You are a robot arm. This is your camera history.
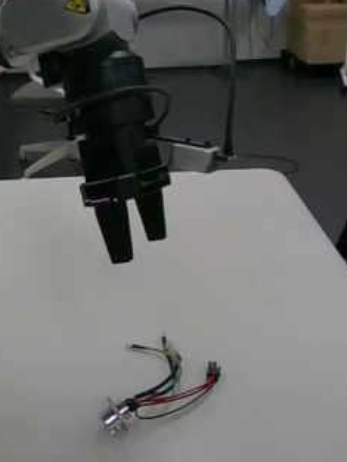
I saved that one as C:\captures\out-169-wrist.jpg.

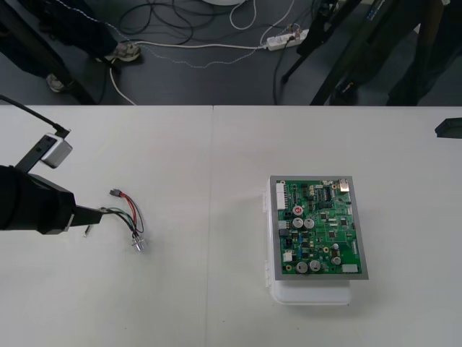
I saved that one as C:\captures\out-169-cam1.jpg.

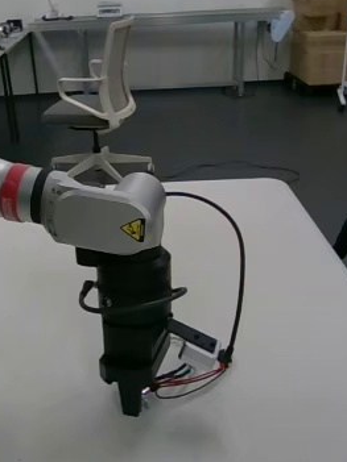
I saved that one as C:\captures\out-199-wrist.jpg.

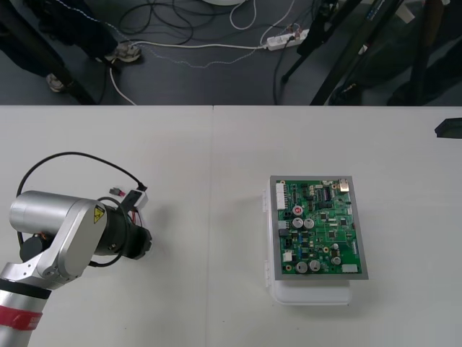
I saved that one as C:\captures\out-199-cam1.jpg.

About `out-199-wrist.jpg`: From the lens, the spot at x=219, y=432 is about 63.5 centimeters away.
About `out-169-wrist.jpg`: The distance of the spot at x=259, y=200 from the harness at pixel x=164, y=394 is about 58.4 centimeters.
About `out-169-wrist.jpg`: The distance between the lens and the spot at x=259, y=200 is 119.6 centimeters.
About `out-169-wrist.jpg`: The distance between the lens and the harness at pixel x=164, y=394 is 70.6 centimeters.
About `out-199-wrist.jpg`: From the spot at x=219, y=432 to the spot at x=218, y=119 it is 408.2 centimeters.
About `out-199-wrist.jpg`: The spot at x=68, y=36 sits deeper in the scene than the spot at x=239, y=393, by 421.3 centimeters.
